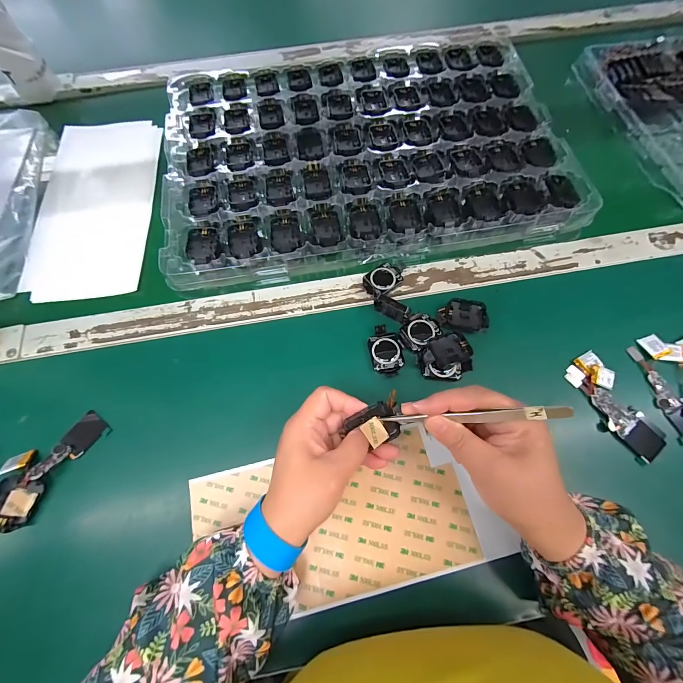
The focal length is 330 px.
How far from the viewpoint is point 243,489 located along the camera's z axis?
30.1 cm

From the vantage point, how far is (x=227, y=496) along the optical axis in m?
0.298

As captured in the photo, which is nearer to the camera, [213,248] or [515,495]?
[515,495]

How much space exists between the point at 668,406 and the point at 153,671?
18.46 inches

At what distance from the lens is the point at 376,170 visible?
1.323 feet

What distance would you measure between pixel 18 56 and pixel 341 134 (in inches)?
18.22

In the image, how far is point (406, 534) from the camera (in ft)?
0.933

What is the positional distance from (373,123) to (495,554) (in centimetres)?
50.3

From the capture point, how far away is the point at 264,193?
15.39 inches

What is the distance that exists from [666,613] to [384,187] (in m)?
0.432

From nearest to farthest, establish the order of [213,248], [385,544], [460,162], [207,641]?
[207,641] < [385,544] < [213,248] < [460,162]

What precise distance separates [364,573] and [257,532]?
0.109 m

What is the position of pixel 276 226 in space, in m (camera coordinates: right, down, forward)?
(-0.073, -0.132, 0.374)

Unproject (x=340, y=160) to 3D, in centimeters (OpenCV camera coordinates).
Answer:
(-0.1, -22.7, 41.1)

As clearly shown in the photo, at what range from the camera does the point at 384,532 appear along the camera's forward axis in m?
0.285

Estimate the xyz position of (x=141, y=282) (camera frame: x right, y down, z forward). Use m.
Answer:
(-0.237, -0.069, 0.387)

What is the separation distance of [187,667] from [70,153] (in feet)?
2.006

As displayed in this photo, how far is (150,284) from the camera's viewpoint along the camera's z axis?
1.272 feet

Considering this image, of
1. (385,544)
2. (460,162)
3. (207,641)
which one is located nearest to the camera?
(207,641)

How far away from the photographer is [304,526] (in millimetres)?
224

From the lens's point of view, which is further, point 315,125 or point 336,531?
point 315,125

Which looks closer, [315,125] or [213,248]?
[213,248]

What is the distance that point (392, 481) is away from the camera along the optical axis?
0.299 meters
